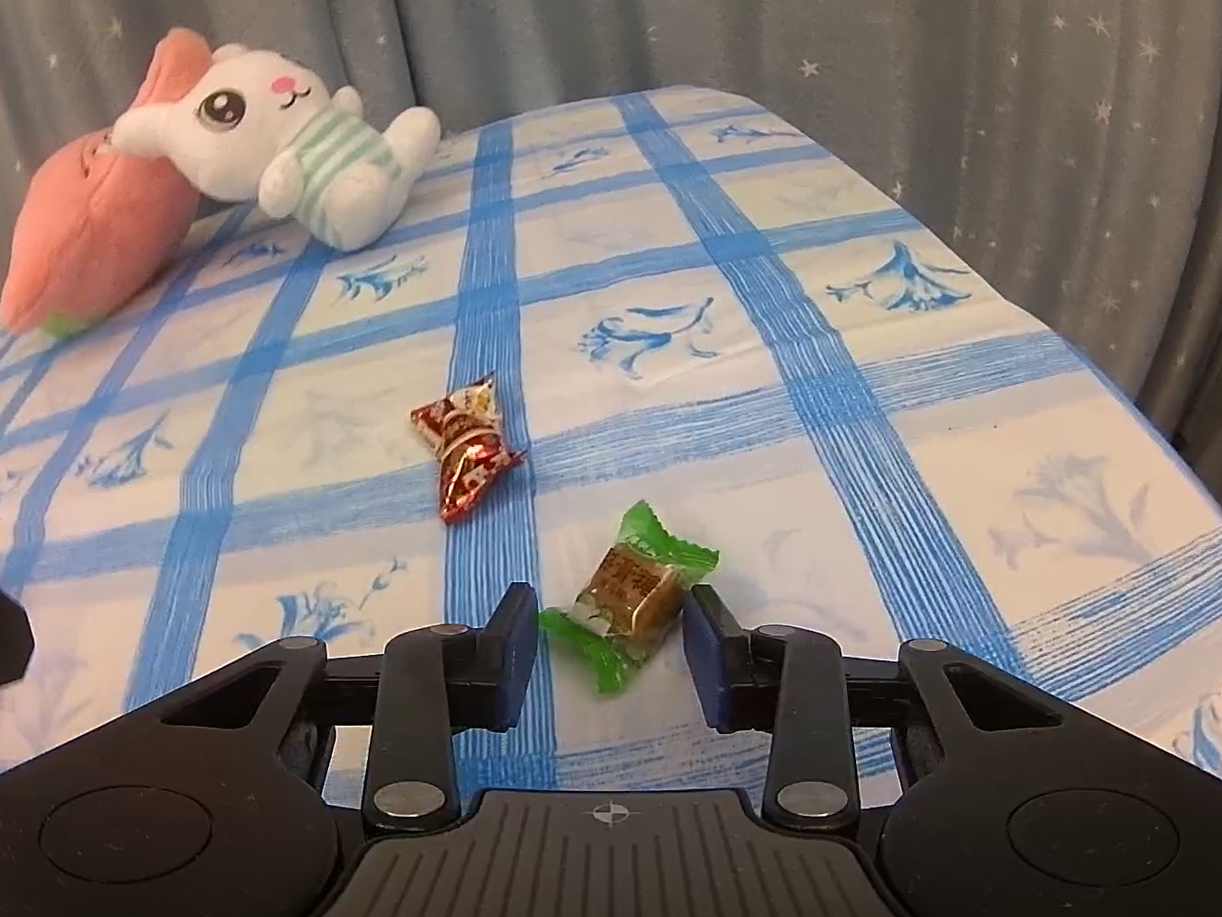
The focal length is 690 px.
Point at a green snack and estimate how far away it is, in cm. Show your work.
Position in the image: (629, 602)
Edges: (596, 569), (668, 629)
Span in pixels = √((668 - 596)² + (629 - 569)²) = 94 px
Physical span ≈ 2.2 cm
Depth = focal length · physical span / span in pixels = 690 · 2.2 / 94 = 16.1 cm
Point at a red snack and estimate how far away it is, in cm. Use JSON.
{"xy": [461, 424], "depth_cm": 22.4}
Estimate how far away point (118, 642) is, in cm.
18.8
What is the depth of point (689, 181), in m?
0.38
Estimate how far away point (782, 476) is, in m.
0.20
